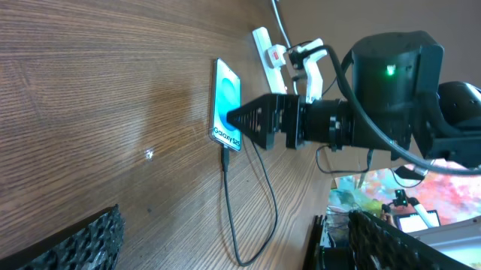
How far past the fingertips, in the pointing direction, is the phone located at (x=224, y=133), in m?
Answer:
0.254 m
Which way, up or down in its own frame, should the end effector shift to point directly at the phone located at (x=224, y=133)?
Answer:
Down
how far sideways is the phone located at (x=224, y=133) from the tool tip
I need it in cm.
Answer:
Left: 2.4 cm
